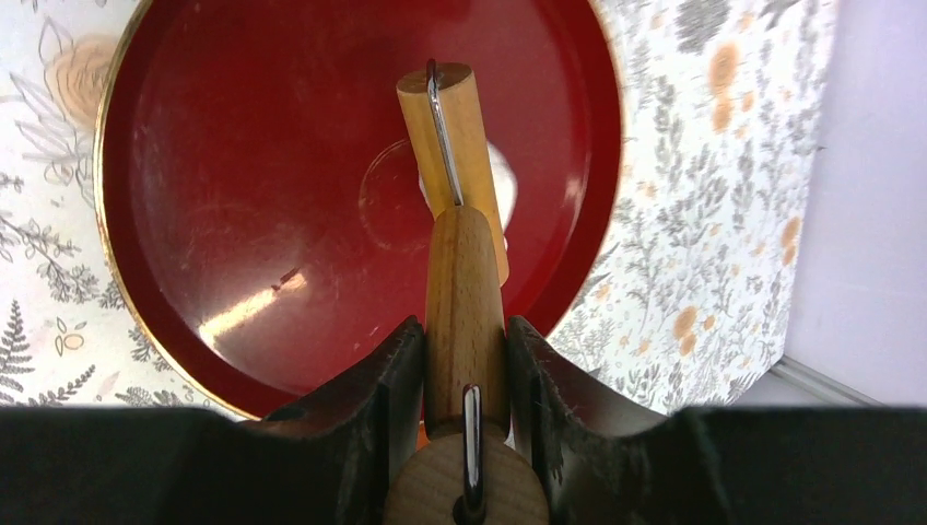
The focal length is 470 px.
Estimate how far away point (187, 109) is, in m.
0.21
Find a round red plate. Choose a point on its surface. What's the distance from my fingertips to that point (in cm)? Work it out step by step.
Where the fingertips would meet: pixel (465, 326), depth ~ 14.9 cm
Round red plate: pixel (265, 216), depth ~ 24.2 cm
Ahead = object depth - fingertip depth = 24.2 - 14.9 = 9.3 cm
Right of the fingertips ~ -10.4 cm
Down from the fingertips ~ -4.5 cm
Distance = sqrt(ahead**2 + right**2 + down**2) = sqrt(9.3**2 + (-10.4)**2 + (-4.5)**2) = 14.7 cm
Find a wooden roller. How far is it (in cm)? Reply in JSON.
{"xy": [458, 95], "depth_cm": 16.8}
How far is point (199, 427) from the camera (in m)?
0.03
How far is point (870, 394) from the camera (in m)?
0.65
